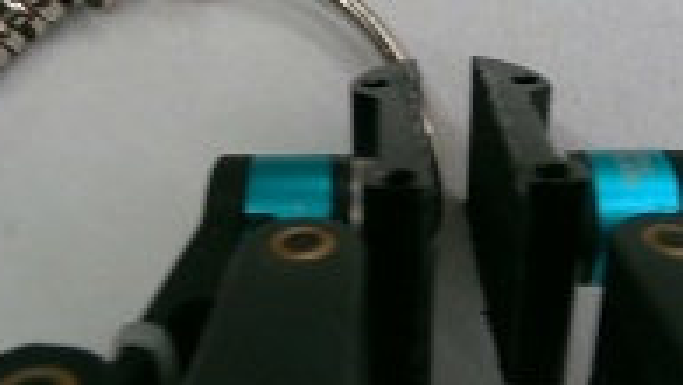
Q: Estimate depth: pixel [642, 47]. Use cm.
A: Roughly 11.5cm.
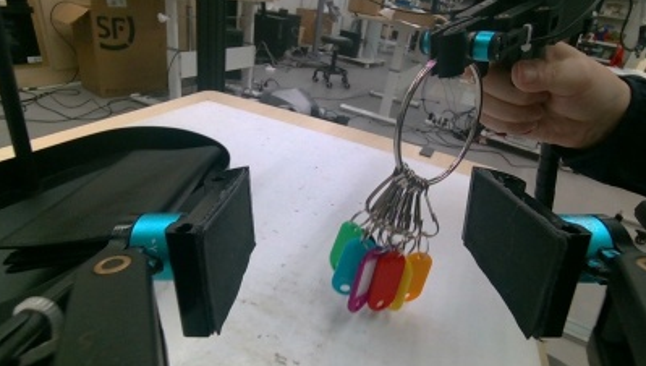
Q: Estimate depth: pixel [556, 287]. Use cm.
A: Roughly 7.1cm.
